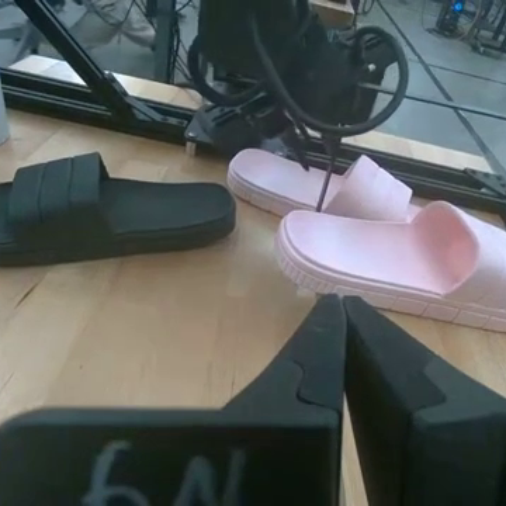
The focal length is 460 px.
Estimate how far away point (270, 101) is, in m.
0.390
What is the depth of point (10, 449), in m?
0.035
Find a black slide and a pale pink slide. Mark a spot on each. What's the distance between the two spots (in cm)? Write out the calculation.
Black slide: at (70, 215), depth ≈ 35.4 cm
Pale pink slide: at (439, 267), depth ≈ 35.2 cm
Offset across the image ≈ 28.6 cm
Depth offset = 35.4 - 35.2 = 0.2 cm
Total distance = sqrt(offset across the image^2 + depth offset^2) = sqrt(28.6^2 + 0.2^2) = 28.6 cm
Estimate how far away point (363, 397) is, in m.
0.083
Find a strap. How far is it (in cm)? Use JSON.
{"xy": [373, 196], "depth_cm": 46.5}
